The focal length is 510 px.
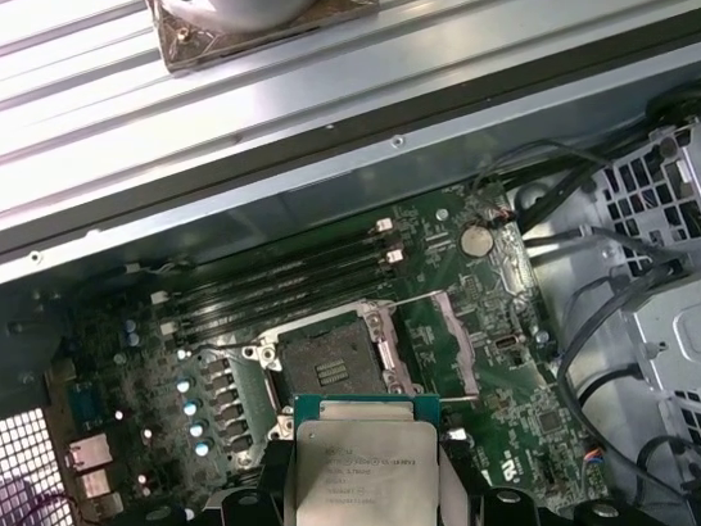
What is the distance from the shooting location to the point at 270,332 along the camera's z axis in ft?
1.064

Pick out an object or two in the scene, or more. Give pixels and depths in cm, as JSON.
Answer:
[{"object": "motherboard", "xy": [493, 402], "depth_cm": 32.3}, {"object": "cpu cover", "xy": [461, 345], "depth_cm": 32.6}]

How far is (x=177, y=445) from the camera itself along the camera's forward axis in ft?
1.047

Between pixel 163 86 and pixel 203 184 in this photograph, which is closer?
pixel 203 184

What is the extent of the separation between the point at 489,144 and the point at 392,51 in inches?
5.99

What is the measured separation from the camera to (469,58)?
357 millimetres

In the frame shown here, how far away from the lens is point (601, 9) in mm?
361

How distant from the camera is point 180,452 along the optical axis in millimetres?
319

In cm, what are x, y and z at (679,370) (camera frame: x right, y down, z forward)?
(15.7, 5.1, 24.5)

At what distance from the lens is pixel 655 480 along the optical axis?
30.1 cm

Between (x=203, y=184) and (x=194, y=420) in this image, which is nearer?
(x=203, y=184)

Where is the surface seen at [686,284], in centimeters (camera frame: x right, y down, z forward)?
(16.3, 1.0, 24.9)

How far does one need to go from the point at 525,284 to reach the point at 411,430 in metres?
0.201

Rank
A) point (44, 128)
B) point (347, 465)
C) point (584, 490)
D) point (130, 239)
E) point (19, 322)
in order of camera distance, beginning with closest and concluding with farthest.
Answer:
point (347, 465) → point (130, 239) → point (19, 322) → point (584, 490) → point (44, 128)

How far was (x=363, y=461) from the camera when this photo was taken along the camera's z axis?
15.5 centimetres

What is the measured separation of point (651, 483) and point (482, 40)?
305 mm

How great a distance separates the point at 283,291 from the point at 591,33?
0.277 meters

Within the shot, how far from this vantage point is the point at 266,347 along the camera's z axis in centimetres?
32.0
